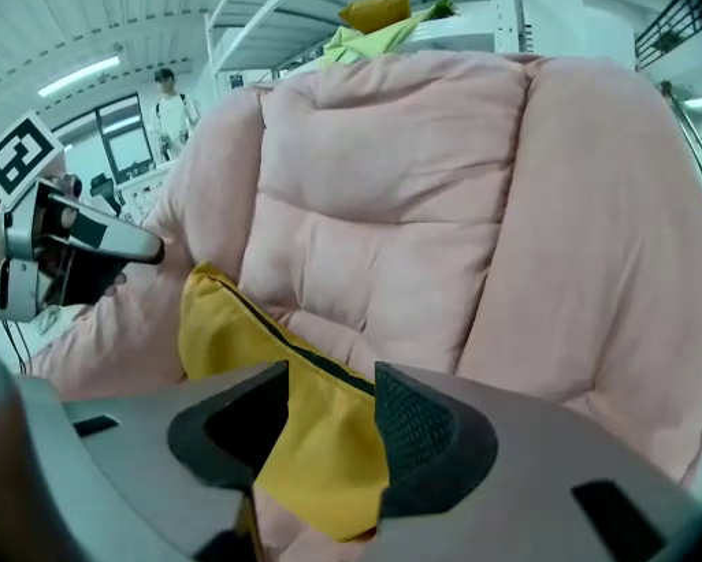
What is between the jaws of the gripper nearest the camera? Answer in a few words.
A yellow fabric item
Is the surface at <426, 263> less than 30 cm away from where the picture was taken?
Yes
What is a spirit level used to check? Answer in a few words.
Whether a surface is level
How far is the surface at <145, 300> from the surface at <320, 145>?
33.4 cm
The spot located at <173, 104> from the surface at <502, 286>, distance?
242.2 cm
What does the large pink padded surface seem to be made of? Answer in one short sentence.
It seems to be made of soft, padded fabric.
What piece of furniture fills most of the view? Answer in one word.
Armchair
